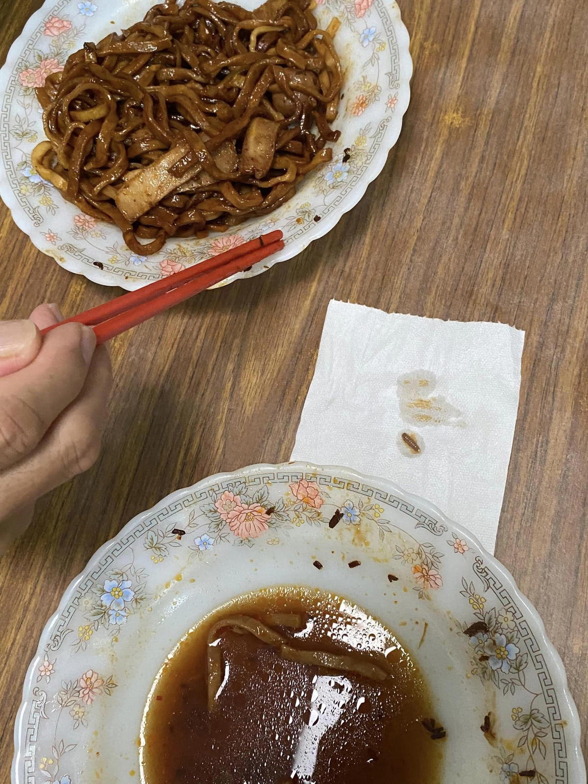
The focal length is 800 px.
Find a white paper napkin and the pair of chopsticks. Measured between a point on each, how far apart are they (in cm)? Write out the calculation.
White paper napkin: at (419, 406), depth ≈ 44.4 cm
Pair of chopsticks: at (173, 288), depth ≈ 41.2 cm
Gap in the image plane ≈ 14.5 cm
Depth gap = 44.4 - 41.2 = 3.2 cm
Straight-line distance = sqrt(gap in the image plane^2 + depth gap^2) = sqrt(14.5^2 + 3.2^2) = 14.8 cm
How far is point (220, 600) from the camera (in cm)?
43.5
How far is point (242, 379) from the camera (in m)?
0.466
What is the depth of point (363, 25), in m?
0.460
